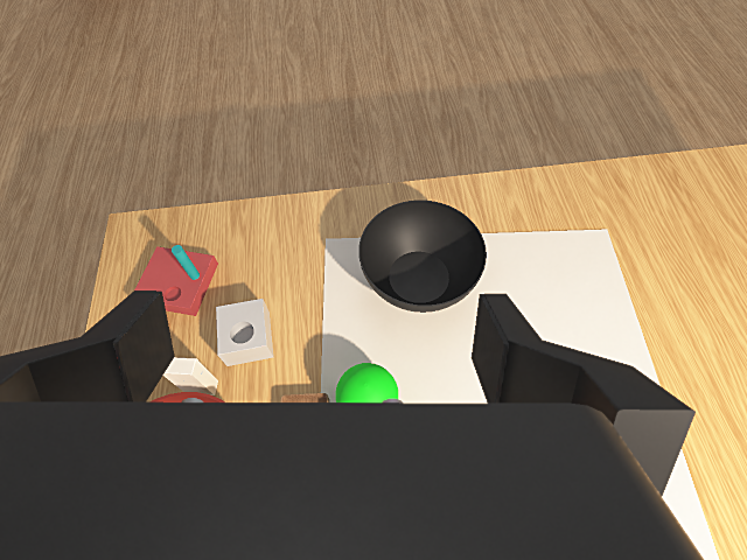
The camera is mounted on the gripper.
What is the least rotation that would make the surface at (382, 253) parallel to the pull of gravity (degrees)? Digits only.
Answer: 41
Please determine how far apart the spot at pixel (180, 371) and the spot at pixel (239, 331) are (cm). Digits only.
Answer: 9.3
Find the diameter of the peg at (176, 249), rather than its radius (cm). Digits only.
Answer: 1.2
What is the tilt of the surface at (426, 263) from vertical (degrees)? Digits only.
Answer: 90
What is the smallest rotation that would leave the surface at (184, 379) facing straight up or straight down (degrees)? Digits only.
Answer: 89
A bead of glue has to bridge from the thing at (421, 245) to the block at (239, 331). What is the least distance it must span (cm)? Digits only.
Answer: 12.2
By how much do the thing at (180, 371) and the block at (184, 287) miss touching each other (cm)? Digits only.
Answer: 8.2
